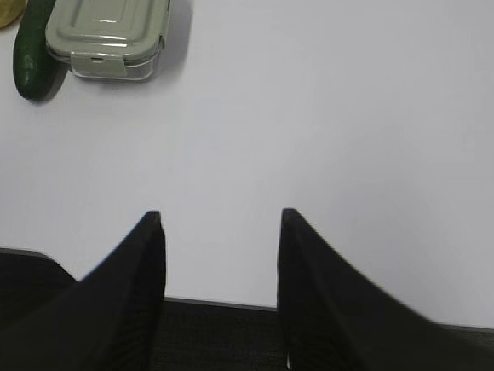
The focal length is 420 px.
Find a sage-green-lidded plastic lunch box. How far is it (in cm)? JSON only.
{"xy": [106, 29], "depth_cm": 36.7}
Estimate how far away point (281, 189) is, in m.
0.355
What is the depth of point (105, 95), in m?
0.404
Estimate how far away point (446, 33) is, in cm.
44.4
